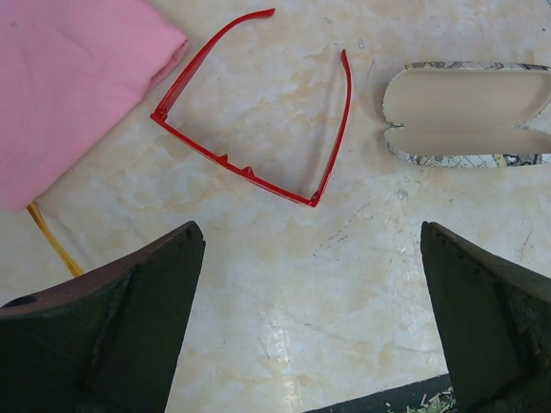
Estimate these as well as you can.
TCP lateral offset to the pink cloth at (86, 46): 180 mm to the left
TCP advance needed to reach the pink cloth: 189 mm
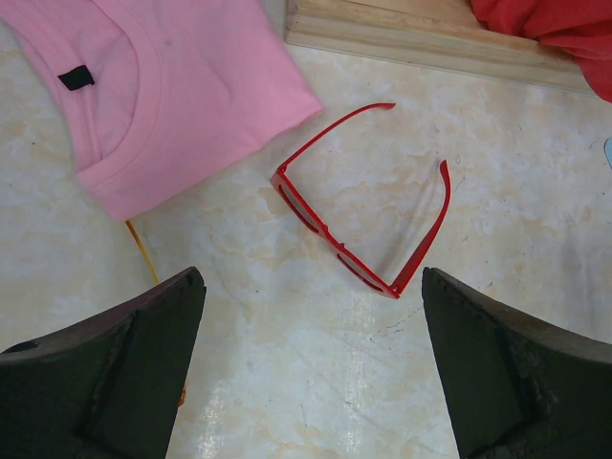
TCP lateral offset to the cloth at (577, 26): 223 mm to the right
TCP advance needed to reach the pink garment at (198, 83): 196 mm
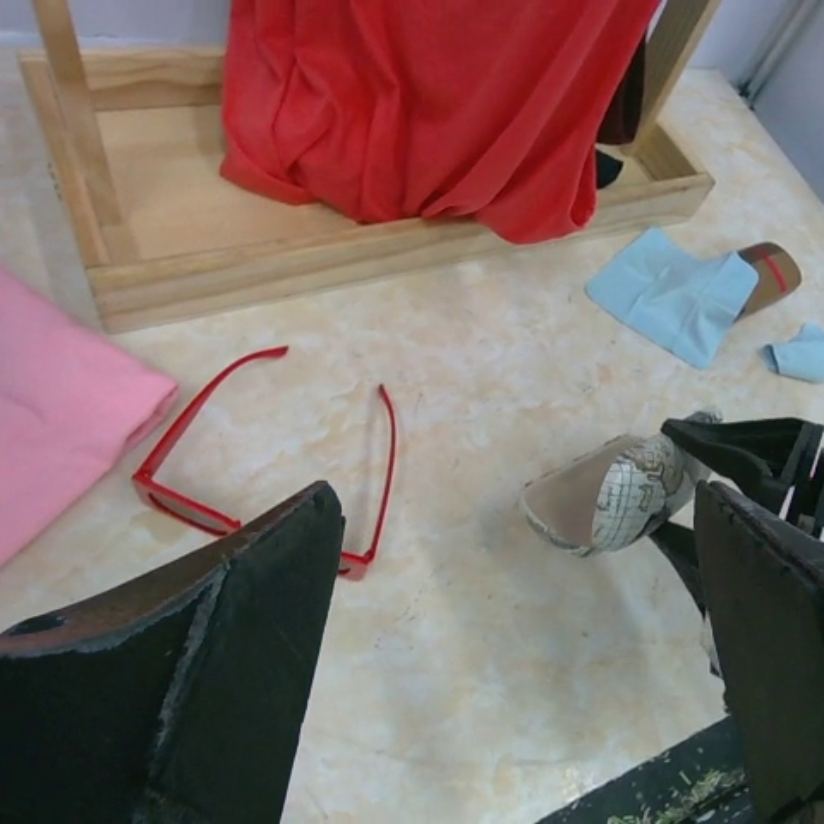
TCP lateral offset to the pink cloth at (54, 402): 280 mm to the left
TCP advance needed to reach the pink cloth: 178 mm
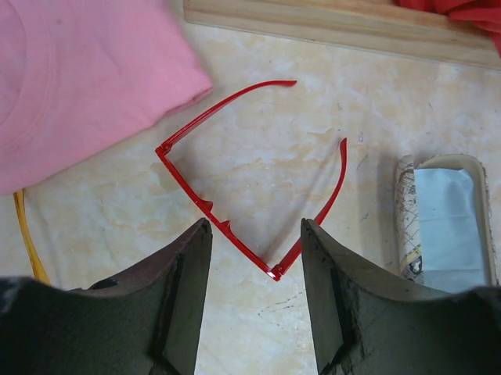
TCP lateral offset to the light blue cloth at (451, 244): 189 mm to the right
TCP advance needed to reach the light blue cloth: 68 mm
